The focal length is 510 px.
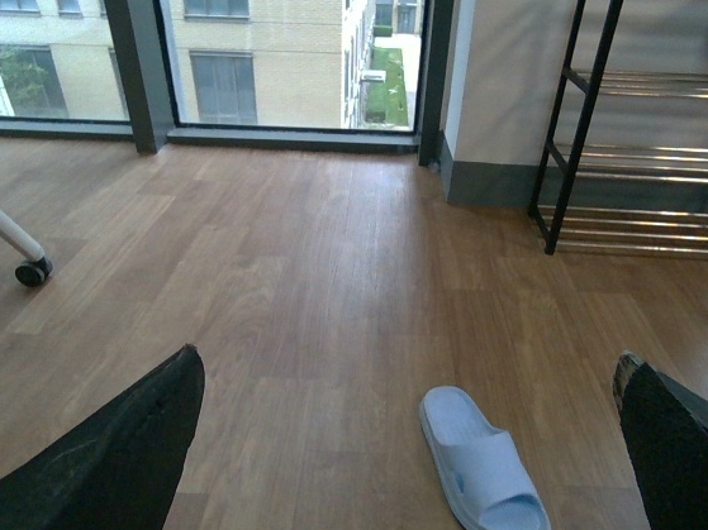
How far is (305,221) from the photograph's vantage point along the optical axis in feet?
3.894

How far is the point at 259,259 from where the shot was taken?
103.8cm

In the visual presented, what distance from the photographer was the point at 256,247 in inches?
42.69

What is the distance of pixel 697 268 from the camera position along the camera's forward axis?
1019 mm

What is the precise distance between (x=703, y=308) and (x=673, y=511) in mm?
1018

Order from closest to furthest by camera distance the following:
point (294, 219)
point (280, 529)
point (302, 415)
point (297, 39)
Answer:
point (280, 529)
point (302, 415)
point (294, 219)
point (297, 39)

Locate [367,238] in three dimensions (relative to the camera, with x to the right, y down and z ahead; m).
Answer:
(0.031, -0.059, 1.125)

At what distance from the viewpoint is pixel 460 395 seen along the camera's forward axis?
28.03 inches

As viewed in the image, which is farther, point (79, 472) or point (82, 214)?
point (82, 214)

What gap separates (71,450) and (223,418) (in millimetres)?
665

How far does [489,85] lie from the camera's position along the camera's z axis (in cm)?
112.4

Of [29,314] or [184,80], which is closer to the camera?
[29,314]

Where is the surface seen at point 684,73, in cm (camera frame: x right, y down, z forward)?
(70.3, -40.7, 105.2)

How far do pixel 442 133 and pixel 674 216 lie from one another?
0.644 m

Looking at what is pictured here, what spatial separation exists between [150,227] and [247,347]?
0.505 m

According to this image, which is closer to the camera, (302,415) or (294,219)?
(302,415)

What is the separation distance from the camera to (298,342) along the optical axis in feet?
2.710

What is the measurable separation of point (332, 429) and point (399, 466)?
4.04 inches

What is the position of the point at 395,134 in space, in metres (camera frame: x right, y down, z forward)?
(0.138, -0.431, 1.663)

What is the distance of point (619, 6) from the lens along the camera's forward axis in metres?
0.807

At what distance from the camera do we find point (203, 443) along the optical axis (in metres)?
0.661

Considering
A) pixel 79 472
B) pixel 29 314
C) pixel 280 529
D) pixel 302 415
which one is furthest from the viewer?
pixel 29 314

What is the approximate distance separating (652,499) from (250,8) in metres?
1.711
